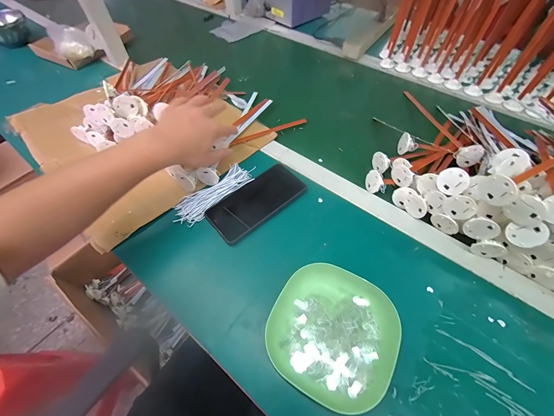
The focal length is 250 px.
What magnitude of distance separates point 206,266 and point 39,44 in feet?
2.612

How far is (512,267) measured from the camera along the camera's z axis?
0.356m

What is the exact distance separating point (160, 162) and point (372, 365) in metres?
0.363

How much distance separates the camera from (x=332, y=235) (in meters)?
0.396

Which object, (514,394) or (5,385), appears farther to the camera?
(5,385)

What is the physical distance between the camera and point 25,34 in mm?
706

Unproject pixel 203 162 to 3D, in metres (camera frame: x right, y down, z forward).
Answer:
(-0.112, -0.070, 0.389)

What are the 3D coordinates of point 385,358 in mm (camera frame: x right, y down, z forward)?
(123, 170, 286)

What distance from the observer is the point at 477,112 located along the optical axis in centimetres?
54.9

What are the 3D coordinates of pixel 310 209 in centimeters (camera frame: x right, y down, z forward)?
(5.5, 0.2, 41.7)

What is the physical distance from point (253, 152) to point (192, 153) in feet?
0.511

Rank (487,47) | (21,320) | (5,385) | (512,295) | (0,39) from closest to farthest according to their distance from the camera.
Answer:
(512,295), (5,385), (487,47), (0,39), (21,320)

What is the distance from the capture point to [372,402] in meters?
0.258

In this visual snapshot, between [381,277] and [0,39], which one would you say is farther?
[0,39]

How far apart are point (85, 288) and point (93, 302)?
5.9cm

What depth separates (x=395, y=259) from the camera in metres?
0.373

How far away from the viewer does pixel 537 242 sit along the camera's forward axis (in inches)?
12.35

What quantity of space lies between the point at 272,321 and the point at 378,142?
1.353 ft

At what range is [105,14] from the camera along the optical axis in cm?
61.2

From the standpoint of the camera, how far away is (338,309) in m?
0.330

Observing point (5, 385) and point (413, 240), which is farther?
point (5, 385)

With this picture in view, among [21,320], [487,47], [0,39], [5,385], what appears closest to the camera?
[5,385]
